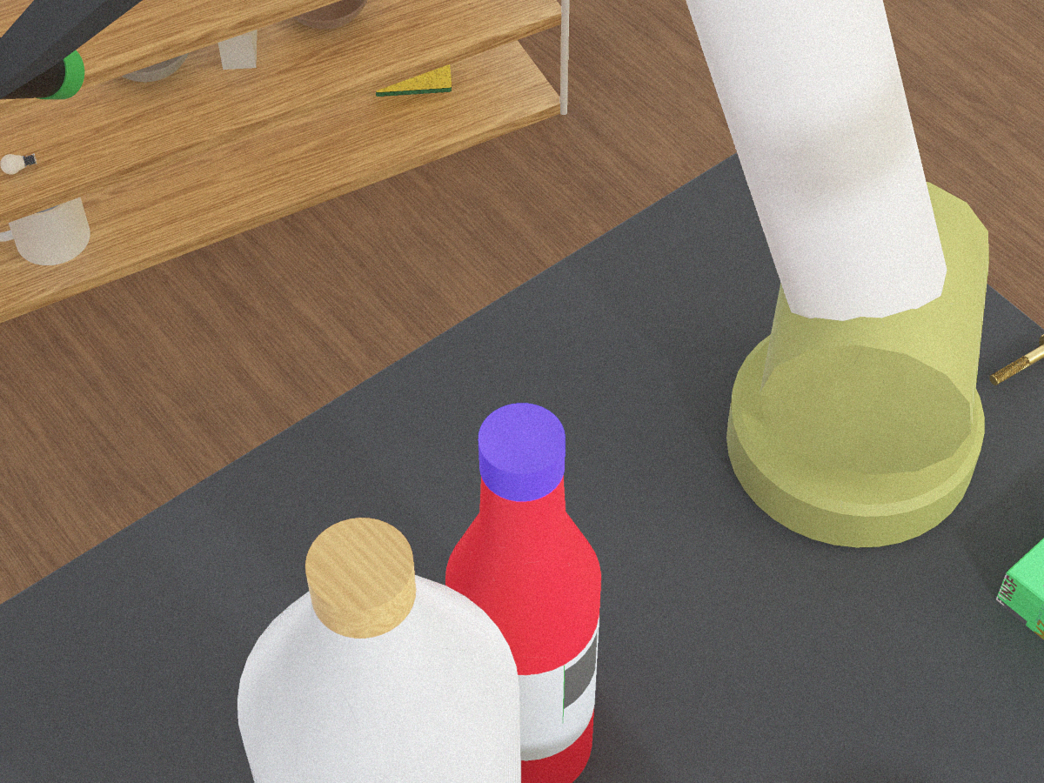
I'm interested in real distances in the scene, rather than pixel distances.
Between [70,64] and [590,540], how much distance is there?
1.221ft

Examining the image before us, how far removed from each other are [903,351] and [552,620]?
0.197 metres

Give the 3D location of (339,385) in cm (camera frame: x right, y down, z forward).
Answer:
(-18.8, -0.6, 190.5)

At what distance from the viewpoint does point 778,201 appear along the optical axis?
2.439 feet

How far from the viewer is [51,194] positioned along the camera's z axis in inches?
73.23

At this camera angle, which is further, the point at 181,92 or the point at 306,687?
the point at 181,92

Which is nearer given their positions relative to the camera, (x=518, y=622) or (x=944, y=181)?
(x=518, y=622)

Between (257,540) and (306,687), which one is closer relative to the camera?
(306,687)

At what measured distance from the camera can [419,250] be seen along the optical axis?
201.4 centimetres

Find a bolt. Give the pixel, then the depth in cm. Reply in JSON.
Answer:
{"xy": [1019, 364], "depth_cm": 93.4}

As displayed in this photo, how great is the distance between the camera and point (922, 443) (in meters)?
0.818

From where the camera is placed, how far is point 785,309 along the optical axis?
2.691 feet

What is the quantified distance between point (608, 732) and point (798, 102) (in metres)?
0.298

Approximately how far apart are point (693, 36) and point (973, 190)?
0.389 metres

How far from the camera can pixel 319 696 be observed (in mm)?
536

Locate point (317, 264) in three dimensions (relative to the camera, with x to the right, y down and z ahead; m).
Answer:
(-0.222, -0.138, 2.004)

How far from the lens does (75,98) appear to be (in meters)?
1.941

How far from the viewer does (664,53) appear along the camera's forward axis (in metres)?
2.196
